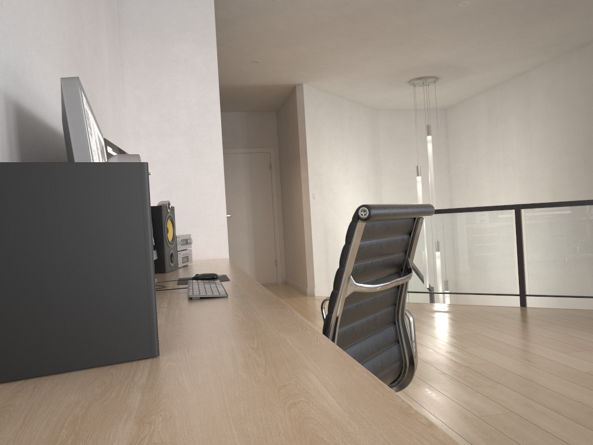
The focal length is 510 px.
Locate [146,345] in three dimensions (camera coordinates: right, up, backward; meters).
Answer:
(-0.25, -0.20, -0.85)

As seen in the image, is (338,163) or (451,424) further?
(338,163)

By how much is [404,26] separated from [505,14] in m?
0.89

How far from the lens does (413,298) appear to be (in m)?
6.75

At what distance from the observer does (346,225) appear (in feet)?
24.0

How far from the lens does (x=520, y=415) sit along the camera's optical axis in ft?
7.83

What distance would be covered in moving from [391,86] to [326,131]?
1.05m

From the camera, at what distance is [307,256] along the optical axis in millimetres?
6570

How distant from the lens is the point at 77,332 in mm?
802

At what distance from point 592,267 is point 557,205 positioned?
0.64 m

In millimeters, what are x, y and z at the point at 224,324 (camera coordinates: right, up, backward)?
(-154, -220, -1108)

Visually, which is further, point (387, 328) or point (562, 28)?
point (562, 28)

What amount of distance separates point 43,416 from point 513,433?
2.13m

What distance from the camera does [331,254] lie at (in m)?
6.92

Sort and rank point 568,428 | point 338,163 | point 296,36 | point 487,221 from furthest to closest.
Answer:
point 338,163
point 487,221
point 296,36
point 568,428

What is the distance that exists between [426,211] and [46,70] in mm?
1137

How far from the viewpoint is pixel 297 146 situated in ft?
21.9

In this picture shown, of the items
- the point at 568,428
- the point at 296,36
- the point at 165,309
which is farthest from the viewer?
the point at 296,36

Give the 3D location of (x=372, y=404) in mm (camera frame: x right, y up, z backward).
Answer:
(86, -208, -585)

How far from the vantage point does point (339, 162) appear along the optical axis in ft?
23.7

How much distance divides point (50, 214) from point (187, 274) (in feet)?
5.11

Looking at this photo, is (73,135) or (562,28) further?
(562,28)

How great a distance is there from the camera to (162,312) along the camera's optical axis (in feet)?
4.32
